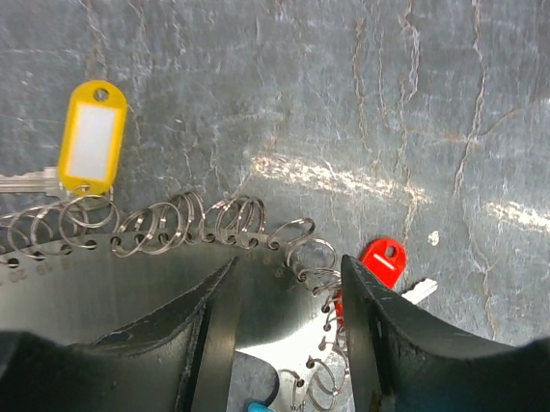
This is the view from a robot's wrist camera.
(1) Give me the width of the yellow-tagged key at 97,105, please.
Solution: 0.9 inches
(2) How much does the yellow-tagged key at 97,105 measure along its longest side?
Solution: 1.9 inches
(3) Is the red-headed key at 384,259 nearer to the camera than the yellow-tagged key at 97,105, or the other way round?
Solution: the yellow-tagged key
